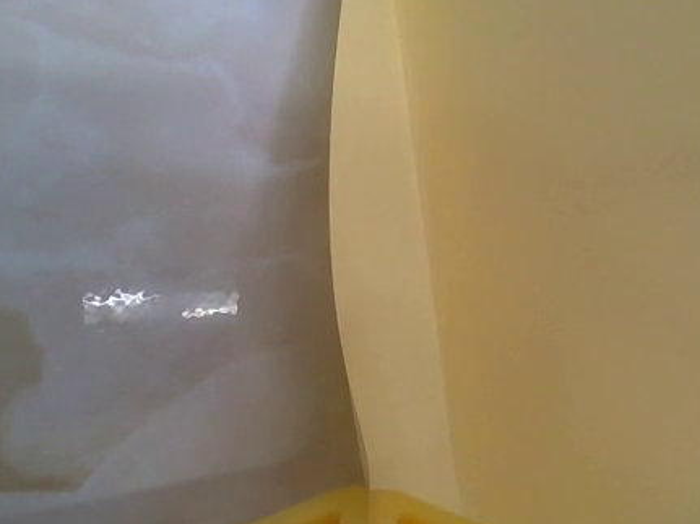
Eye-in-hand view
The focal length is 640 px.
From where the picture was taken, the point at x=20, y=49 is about 0.082 m away.
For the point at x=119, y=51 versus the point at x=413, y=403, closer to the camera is the point at x=119, y=51.
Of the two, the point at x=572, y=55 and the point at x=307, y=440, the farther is the point at x=572, y=55.
